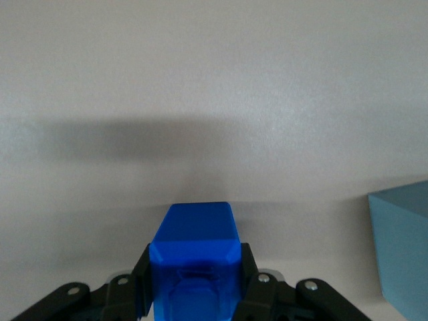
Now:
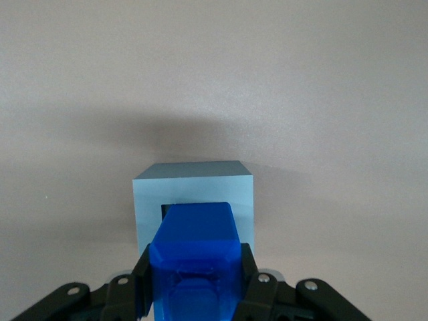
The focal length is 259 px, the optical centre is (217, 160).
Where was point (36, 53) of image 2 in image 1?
[204, 77]
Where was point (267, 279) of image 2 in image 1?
on the gripper
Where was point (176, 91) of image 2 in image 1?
[389, 95]
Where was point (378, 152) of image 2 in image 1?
out of view
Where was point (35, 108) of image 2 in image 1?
[209, 149]
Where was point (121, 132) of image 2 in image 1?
[322, 161]
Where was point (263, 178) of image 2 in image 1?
out of view
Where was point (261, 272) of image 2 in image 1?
on the gripper
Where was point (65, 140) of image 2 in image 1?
[251, 184]
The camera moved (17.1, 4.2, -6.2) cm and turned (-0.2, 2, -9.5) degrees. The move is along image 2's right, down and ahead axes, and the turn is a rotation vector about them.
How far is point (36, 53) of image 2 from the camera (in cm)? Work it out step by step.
In image 1: (204, 77)
Lens distortion: small
Corrected for the turn = (204, 77) rotated by (0.2, -2, 9.5) degrees = (209, 74)
Parallax in x = 209 - 36 = 173 px
Pixels from centre = 209 - 217 = -8 px
Depth = (focal length * move right - pixels from centre * move ahead) / parallax = (259 * 17.1 - (-8) * (-6.2)) / 173 = (4428.9 - 49.6) / 173 = 4379.3 / 173 = 25.3 cm
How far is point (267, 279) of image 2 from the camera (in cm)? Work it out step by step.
In image 1: it moves with the camera, so can't triangulate
Depth by eye: about 10.3 cm
